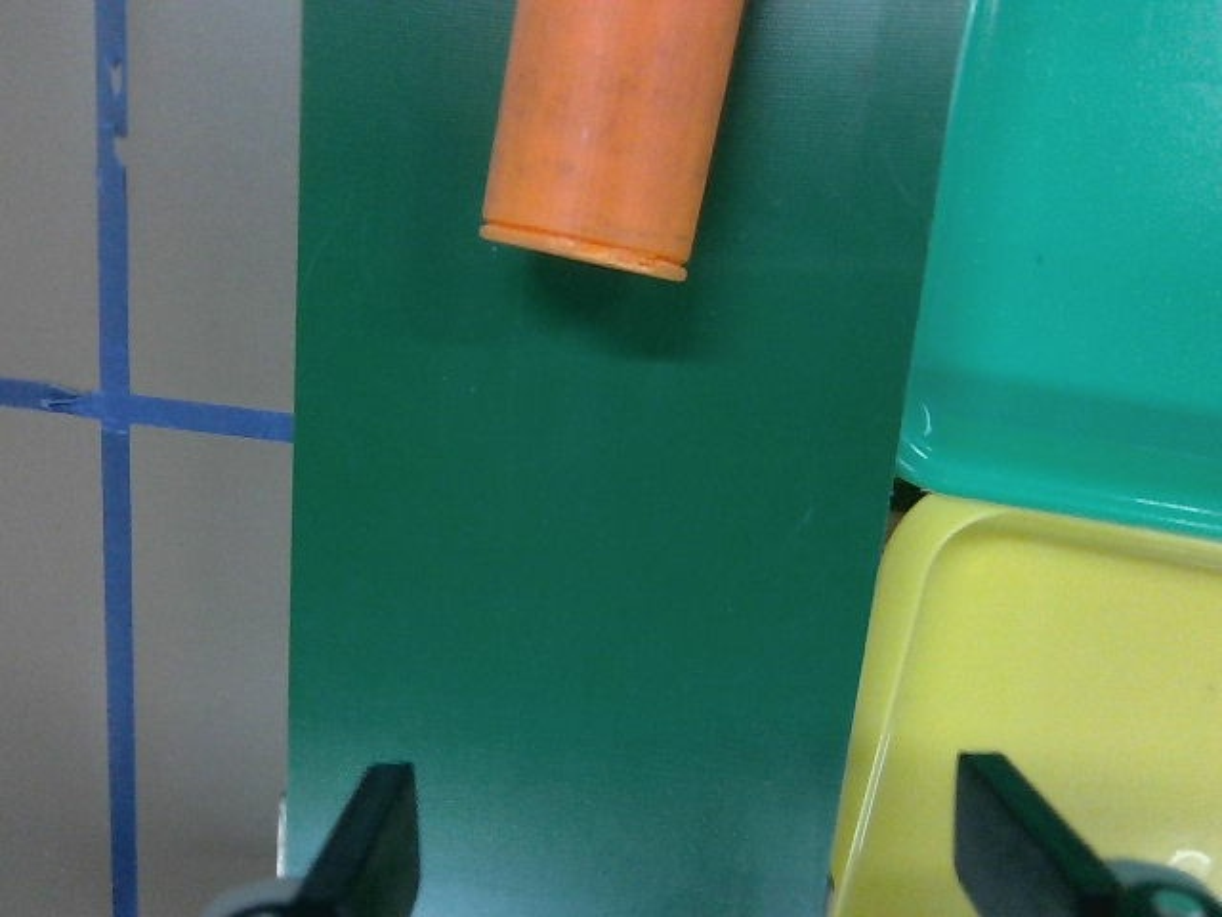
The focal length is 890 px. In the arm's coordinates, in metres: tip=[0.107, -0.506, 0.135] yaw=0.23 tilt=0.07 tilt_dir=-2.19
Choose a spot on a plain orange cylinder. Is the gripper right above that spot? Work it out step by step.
Plain orange cylinder: at (613, 96)
Where the gripper would land: (674, 641)
Gap right in the image ≈ -0.011 m
Gap up in the image ≈ 0.125 m
Image right, in the arm's axes = (cos(yaw), sin(yaw)) = (cos(0.23), sin(0.23)) = (0.974, 0.228)
Image up, in the arm's axes = (-sin(yaw), cos(yaw)) = (-0.228, 0.974)
Move = gap right * image right + gap up * image up = -0.011 * (0.974, 0.228) + 0.125 * (-0.228, 0.974) = (-0.039, 0.119) m
Target = tip + move = (0.107, -0.506) + (-0.039, 0.119) = (0.068, -0.387) m
Distance to move = sqrt((-0.039)^2 + 0.119^2) = 0.125 m
Lined up (within 0.02 m)? 0.125 >= 0.02, so no
